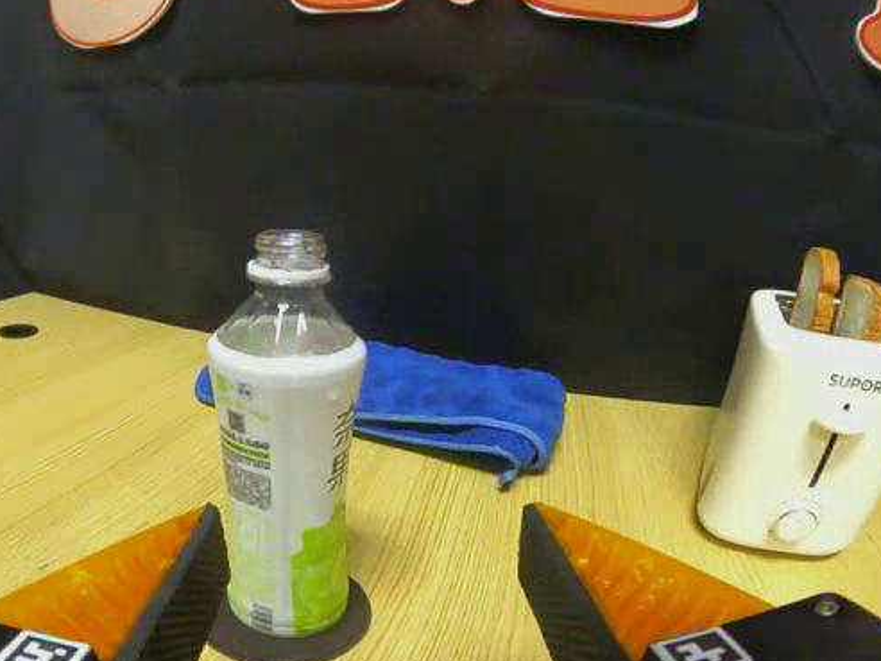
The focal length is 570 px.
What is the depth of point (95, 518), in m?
0.295
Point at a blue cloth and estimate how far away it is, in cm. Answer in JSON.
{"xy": [444, 405], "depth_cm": 41.4}
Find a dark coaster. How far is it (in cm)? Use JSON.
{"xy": [278, 652], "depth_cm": 20.9}
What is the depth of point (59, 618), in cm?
7.9
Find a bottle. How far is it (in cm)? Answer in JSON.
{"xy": [285, 351], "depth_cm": 18.1}
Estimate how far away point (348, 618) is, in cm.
23.6
